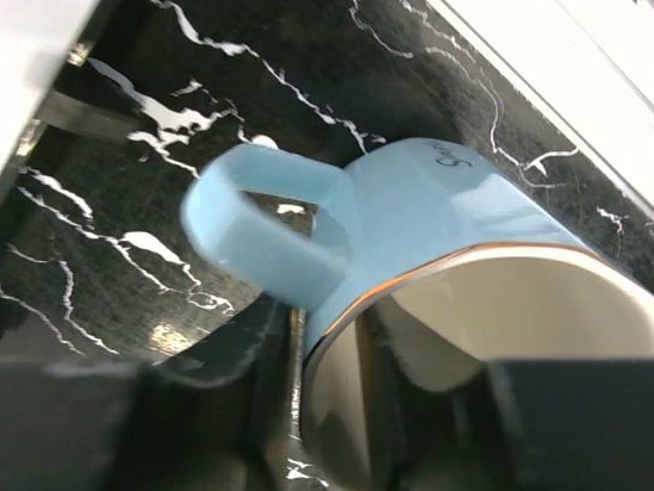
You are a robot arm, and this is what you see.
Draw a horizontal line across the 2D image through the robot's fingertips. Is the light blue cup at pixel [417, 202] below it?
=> no
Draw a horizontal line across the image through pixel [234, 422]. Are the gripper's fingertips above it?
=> yes
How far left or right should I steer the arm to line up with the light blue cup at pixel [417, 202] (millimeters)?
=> right: 24 mm
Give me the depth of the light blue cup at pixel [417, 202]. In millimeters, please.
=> about 120 mm
